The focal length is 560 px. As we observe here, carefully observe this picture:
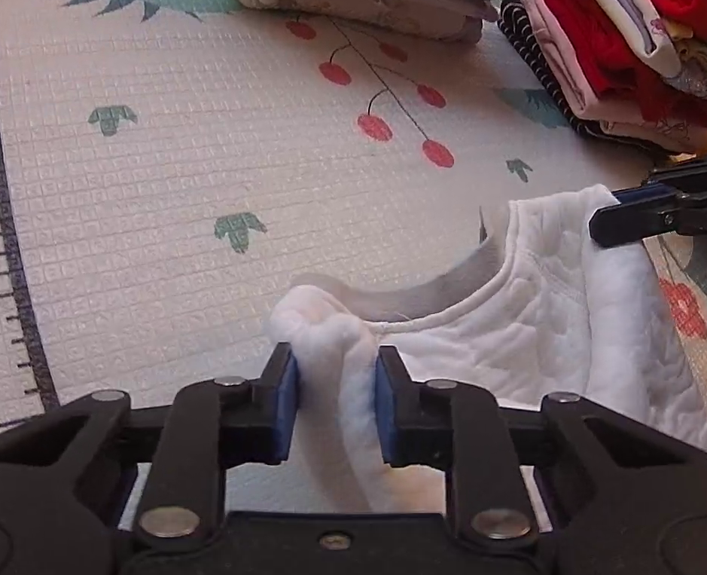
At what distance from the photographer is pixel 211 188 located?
24.8 centimetres

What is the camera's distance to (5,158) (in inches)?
8.13

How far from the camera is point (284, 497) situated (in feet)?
0.552

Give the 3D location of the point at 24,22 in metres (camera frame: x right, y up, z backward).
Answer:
(-0.189, 0.146, -0.253)

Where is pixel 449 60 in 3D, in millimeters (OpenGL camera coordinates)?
(79, 182, -422)

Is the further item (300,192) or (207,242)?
(300,192)

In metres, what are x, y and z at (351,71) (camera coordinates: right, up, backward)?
(-0.001, 0.143, -0.352)

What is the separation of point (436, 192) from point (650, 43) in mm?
211

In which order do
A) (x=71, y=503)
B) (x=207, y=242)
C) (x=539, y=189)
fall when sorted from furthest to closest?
1. (x=539, y=189)
2. (x=207, y=242)
3. (x=71, y=503)

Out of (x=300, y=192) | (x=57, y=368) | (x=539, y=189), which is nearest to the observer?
(x=57, y=368)

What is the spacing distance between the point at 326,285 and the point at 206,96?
127 millimetres

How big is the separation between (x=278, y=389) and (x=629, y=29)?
386 millimetres

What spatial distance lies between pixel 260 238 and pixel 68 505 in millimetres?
191

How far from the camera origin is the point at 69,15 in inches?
10.67

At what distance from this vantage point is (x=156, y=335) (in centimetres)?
19.9

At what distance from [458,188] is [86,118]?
21.2 cm

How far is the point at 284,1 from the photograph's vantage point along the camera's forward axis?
0.350 meters

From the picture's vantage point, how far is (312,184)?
27.7 cm

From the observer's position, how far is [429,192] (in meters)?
0.313

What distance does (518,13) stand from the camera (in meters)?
0.476

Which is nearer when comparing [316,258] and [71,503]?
[71,503]

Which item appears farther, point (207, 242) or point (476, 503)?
point (207, 242)

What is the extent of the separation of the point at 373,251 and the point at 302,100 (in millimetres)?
108
